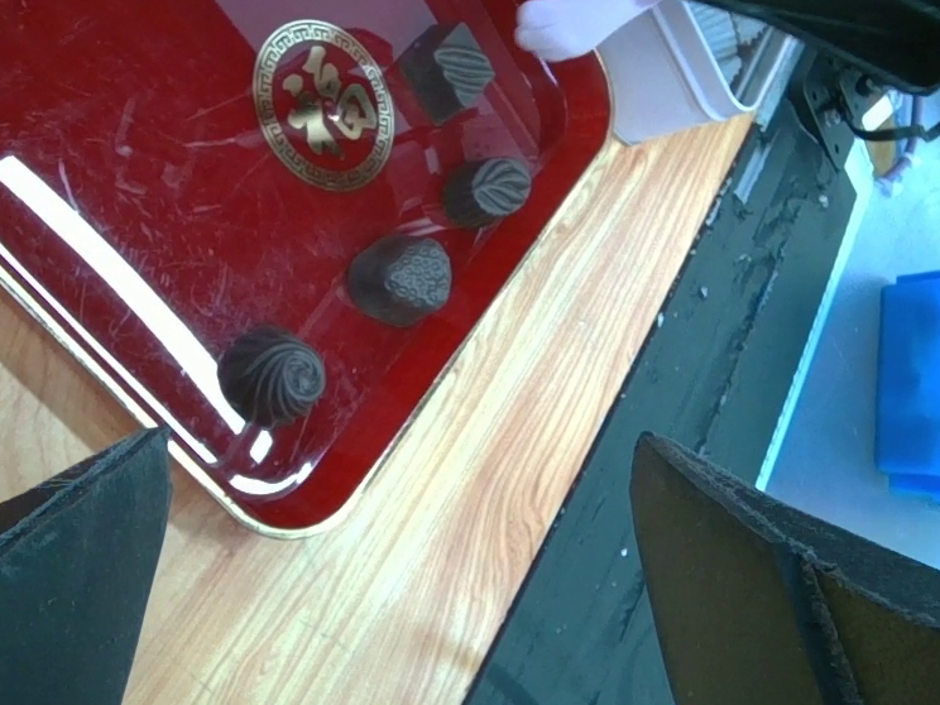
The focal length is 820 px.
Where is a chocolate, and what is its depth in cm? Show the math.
Pixel: (401, 273)
Edges: (357, 306), (444, 253)
Size in the image = √((444 − 357)² + (306 − 253)²) = 102 px
Actual size ≈ 3.4 cm
Distance = focal length × actual size ÷ size in the image = 820 × 3.4 ÷ 102 = 27.3 cm
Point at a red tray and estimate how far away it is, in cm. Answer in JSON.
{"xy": [70, 90], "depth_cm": 21.2}
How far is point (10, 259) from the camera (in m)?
0.200
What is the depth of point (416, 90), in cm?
29.0
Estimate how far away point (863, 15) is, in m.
0.217
